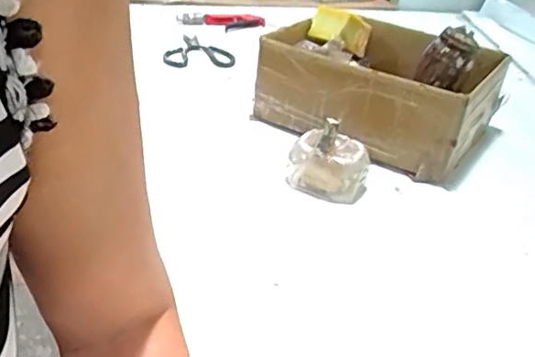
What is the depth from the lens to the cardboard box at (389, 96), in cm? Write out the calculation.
Opposite edges: (258, 45), (500, 104)
True span across the line of sight ≈ 38.4 cm
Apparent span = √((500 - 258)² + (104 - 45)²) = 249 px
Focal length ≈ 560 px
Depth = focal length · true span / apparent span = 560 · 38.4 / 249 = 86.4 cm
